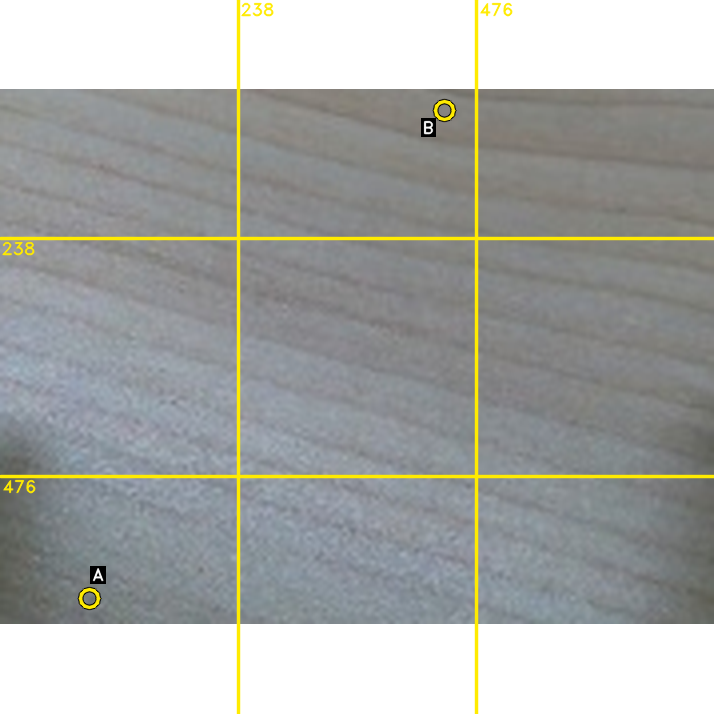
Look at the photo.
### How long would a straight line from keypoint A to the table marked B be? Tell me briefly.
The Euclidean distance from keypoint A to the table marked B measures 8 cm.

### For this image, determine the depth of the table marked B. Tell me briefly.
The distance from the camera to the table marked B is 12 cm.

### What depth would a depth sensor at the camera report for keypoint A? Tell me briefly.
The depth of keypoint A is 9 cm.

